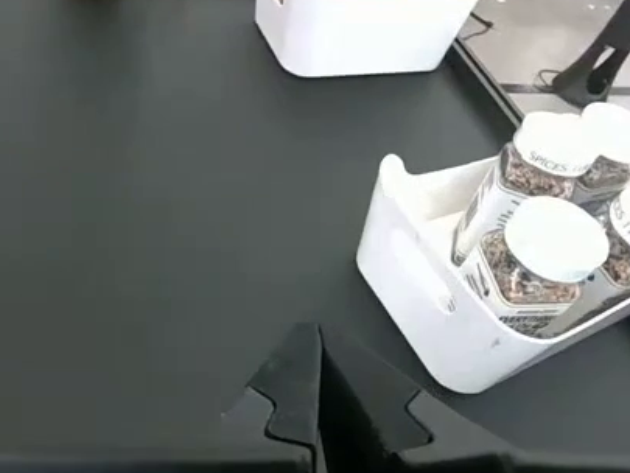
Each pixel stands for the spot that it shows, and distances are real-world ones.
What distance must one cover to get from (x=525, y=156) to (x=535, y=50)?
251.7 cm

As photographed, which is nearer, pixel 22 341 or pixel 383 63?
pixel 22 341

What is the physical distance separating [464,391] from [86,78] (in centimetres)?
38.1

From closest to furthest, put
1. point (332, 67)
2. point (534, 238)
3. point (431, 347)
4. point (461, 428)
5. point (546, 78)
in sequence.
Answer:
point (461, 428) < point (534, 238) < point (431, 347) < point (332, 67) < point (546, 78)

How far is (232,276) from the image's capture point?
327 mm

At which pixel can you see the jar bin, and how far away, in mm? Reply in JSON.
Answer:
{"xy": [520, 269], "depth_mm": 254}

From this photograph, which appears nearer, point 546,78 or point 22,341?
point 22,341

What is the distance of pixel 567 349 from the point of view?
0.351 m

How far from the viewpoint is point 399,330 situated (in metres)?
0.329

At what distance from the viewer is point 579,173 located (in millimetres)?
300

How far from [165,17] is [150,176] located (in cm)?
23.0

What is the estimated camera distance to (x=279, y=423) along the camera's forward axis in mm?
62

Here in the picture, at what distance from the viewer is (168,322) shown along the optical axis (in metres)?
0.294

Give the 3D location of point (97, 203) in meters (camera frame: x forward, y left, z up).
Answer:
(0.337, 0.150, 0.023)

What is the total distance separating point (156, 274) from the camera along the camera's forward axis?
1.025 feet

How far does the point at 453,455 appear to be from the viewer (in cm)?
5.6

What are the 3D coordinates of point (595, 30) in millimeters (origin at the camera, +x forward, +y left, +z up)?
(2775, -1443, 1066)

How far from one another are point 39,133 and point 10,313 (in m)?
0.158
